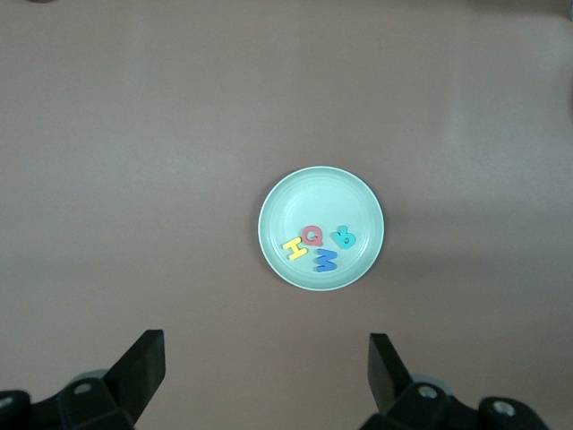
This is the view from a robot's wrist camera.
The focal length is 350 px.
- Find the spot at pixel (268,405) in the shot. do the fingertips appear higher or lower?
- Higher.
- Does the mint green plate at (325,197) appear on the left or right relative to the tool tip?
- Right.
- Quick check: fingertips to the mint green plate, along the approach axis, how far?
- 412 millimeters.
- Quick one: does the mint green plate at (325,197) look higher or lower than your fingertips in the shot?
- Higher.
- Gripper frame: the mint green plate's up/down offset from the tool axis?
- 61 millimeters up.
